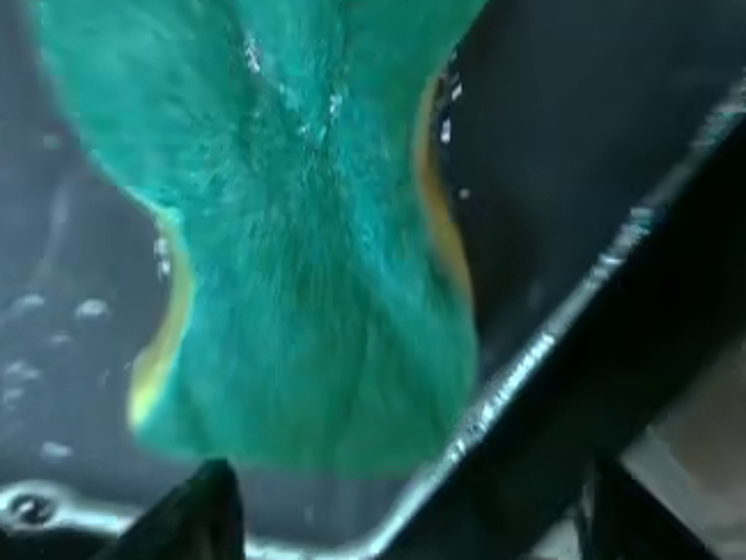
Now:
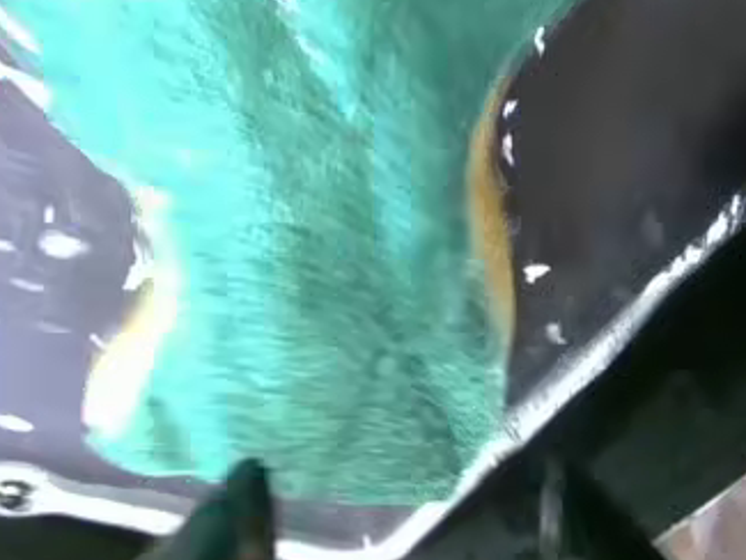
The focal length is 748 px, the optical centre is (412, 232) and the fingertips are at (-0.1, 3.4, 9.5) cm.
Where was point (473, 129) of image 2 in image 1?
[413, 131]
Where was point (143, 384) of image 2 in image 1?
[169, 378]
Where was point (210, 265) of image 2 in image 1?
[220, 267]
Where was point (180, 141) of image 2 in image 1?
[189, 165]
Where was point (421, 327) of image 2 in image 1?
[394, 302]
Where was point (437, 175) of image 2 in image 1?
[389, 172]
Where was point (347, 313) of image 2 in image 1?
[334, 298]
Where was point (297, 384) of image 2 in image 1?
[299, 364]
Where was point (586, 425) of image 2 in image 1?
[538, 407]
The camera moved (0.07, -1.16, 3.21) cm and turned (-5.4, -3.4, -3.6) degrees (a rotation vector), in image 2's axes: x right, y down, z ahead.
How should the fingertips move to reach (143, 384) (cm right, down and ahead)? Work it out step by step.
Same point in image 1: (169, 378)
Lens distortion: small
Corrected for the turn = (169, 378) rotated by (5.4, 3.4, 3.6) degrees = (214, 290)
Parallax in y = 290 - 384 = -94 px
Pixels from centre = 290 - 232 = 58 px
Depth = (focal length * move down - pixels from centre * move ahead) / parallax = (748 * (-1.16) - 58 * 3.21) / (-94) = (-867.68 - 186.18) / (-94) = -1053.86 / (-94) = 11.2 cm
Right of the camera = (x - centre x) * depth / focal length = (143 - 412) * 11.2 / 748 = -4.0 cm
Down from the camera = (y - centre y) * depth / focal length = (384 - 232) * 11.2 / 748 = 2.3 cm
Offset = (right, down, depth) - fingertips = (-4.0, 2.3, 11.2) - (-0.1, 3.4, 9.5) = (-3.9, -1.1, 1.7) cm
Is that point where the fingertips would close? no
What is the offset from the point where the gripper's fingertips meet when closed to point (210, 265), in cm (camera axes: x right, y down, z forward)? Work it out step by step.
Same point in image 1: (220, 267)
Lens distortion: small
Corrected for the turn = (220, 267) rotated by (5.4, 3.4, 3.6) degrees = (267, 186)
Parallax in y = 186 - 265 = -79 px
Pixels from centre = 186 - 232 = -46 px
Depth = (focal length * move down - pixels from centre * move ahead) / parallax = (748 * (-1.16) - (-46) * 3.21) / (-79) = (-867.68 - (-147.66)) / (-79) = -720.02 / (-79) = 9.1 cm
Right of the camera = (x - centre x) * depth / focal length = (210 - 412) * 9.1 / 748 = -2.5 cm
Down from the camera = (y - centre y) * depth / focal length = (265 - 232) * 9.1 / 748 = 0.4 cm
Offset = (right, down, depth) - fingertips = (-2.5, 0.4, 9.1) - (-0.1, 3.4, 9.5) = (-2.4, -3.0, -0.4) cm
Is that point where the fingertips would close? no
